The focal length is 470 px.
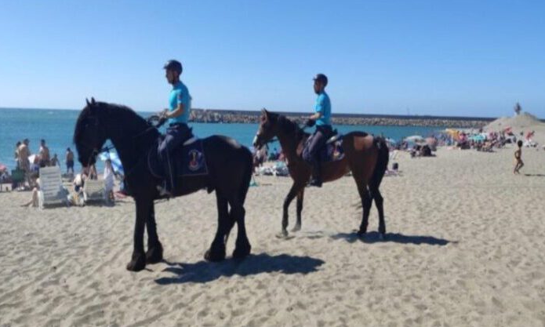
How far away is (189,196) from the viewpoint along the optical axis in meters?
15.0

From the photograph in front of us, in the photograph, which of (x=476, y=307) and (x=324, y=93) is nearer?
(x=476, y=307)

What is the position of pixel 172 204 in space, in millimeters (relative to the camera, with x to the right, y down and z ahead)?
(-2870, 1174, 13436)

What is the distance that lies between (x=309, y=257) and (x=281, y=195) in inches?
318

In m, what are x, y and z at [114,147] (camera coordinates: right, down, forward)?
(-2.36, -0.23, 6.95)

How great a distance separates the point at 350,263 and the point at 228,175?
2.23m

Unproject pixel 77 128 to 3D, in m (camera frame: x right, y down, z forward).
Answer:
(-2.79, -0.50, 6.65)

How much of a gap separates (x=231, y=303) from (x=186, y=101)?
9.94 feet

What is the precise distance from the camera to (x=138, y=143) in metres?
6.87

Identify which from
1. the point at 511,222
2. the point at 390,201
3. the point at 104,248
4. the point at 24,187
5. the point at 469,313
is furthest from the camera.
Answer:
the point at 24,187

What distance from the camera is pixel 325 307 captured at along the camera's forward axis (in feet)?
17.2

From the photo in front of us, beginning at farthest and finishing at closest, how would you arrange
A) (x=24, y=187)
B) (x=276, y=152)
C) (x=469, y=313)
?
(x=276, y=152)
(x=24, y=187)
(x=469, y=313)

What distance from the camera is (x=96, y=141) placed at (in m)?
6.75

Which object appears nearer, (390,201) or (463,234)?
(463,234)

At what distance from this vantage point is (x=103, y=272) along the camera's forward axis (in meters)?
6.69

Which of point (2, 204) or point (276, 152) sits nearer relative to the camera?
point (2, 204)

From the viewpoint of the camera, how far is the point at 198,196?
14952mm

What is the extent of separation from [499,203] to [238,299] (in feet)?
30.3

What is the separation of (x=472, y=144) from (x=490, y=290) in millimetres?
42353

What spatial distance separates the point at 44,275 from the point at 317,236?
4.57 m

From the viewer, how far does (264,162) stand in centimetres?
3069

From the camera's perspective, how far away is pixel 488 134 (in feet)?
166

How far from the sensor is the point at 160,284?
6.17 m
